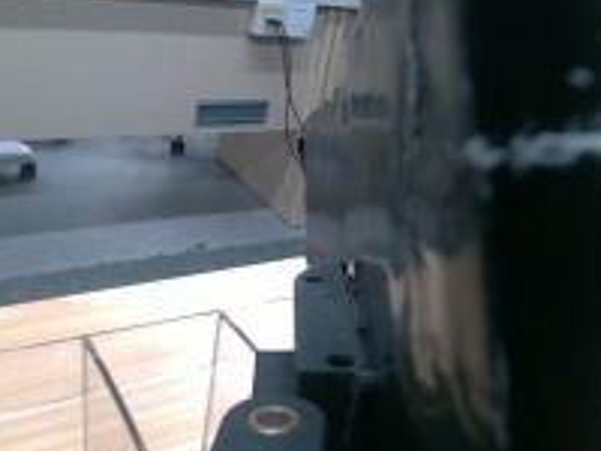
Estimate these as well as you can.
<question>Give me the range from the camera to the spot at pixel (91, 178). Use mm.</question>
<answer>Approximately 2181 mm</answer>
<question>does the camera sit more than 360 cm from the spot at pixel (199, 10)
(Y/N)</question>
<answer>N</answer>
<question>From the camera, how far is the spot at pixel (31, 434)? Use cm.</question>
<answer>Approximately 43 cm</answer>
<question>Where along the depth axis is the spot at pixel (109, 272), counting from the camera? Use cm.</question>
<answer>Approximately 170 cm</answer>
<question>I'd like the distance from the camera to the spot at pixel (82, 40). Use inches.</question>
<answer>Approximately 60 in</answer>
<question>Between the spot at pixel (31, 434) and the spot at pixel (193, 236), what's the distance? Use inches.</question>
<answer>Approximately 61 in</answer>
